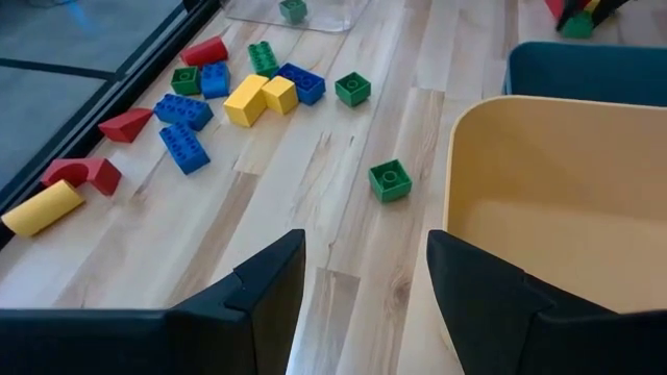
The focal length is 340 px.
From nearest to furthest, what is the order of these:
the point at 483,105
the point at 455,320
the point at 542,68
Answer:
the point at 455,320, the point at 483,105, the point at 542,68

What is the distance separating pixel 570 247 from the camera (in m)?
0.287

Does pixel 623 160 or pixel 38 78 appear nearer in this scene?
pixel 623 160

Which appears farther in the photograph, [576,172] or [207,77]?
[207,77]

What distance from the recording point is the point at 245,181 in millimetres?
363

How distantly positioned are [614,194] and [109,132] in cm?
52.4

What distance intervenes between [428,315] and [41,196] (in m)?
0.388

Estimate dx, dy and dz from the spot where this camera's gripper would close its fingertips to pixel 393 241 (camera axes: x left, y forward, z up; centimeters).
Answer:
(-4.2, 20.1, -2.8)

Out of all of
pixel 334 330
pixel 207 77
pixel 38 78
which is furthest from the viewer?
pixel 38 78

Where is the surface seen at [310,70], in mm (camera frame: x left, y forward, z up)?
(36, 465, 166)

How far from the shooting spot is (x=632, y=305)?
257 mm

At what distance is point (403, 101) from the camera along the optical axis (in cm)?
41.5

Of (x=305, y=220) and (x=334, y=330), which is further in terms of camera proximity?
(x=305, y=220)

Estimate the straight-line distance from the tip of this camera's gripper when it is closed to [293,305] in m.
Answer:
0.032

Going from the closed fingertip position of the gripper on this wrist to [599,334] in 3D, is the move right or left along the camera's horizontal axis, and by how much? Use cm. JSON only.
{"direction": "right", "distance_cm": 2.5}

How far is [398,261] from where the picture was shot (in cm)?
29.8

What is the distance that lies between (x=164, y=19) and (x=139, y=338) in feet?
9.134

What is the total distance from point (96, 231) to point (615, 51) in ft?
1.802

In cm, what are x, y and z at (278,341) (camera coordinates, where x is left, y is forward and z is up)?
(1.3, 7.7, -3.5)

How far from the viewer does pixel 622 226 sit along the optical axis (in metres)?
0.293

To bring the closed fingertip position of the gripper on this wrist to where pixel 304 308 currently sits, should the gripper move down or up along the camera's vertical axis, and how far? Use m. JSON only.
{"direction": "down", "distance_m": 0.080}

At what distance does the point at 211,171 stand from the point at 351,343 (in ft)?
0.770

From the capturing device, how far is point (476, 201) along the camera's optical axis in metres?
0.311

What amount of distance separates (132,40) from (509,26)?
2.407m

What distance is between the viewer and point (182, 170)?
0.366m

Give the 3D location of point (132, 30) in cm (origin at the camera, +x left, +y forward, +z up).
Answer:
(135.9, 222.8, 106.7)

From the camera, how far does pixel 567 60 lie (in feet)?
1.130
